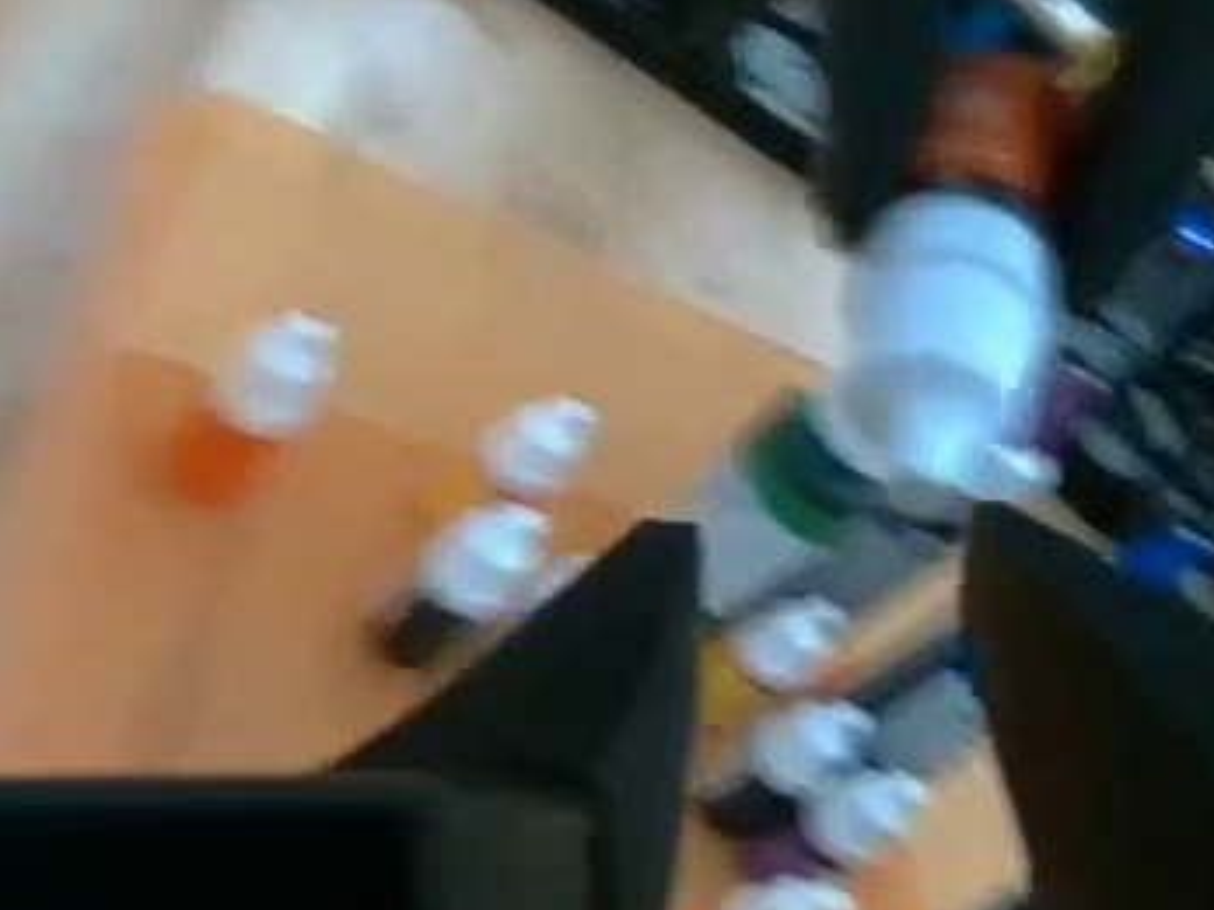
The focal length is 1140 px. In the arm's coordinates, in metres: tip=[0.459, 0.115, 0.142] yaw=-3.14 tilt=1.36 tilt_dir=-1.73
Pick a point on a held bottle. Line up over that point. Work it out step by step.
Held bottle: pixel (949, 348)
Going straight down, the gripper lands at: (834, 547)
Offset right in the picture ≈ -0.010 m (as if seen from straight overhead; perspective puts the point's pixel right of the landing spot)
Offset up in the picture ≈ -0.004 m
Picture right, in the arm's axes = (cos(yaw), sin(yaw)) = (cos(-3.14), sin(-3.14)) = (-1.000, -0.002)
Picture up, in the arm's axes = (-sin(yaw), cos(yaw)) = (0.002, -1.000)
Move = offset right × picture right + offset up × picture up = -0.010 × (-1.000, -0.002) + (-0.004) × (0.002, -1.000) = (0.010, 0.004) m
Target = tip + move = (0.459, 0.115) + (0.010, 0.004) = (0.469, 0.119) m
Length of the move = √(0.010² + 0.004²) = 0.011 m
Lined up to begin with (within 0.02 m)? 0.011 < 0.02, so yes
